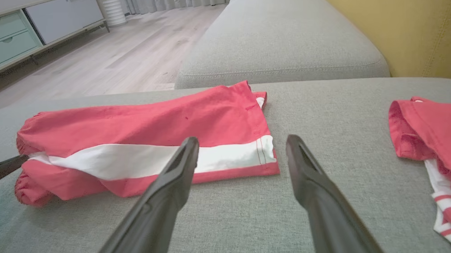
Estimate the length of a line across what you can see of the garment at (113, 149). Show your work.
Real size ≈ 25.2 cm
Opposite edges: (23, 163), (267, 126)
Apparent size = √((267 - 23)² + (163 - 126)²) = 247 px
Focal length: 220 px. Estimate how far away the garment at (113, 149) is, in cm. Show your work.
Distance from the camera = focal length · real size / apparent size = 220 · 25.2 / 247 = 22.4 cm
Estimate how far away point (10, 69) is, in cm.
195.4
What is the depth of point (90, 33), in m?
2.82
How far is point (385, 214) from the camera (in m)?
0.18
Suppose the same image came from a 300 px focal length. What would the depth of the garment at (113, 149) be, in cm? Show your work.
Distance from the camera = focal length · real size / apparent size = 300 · 25.2 / 247 = 30.6 cm
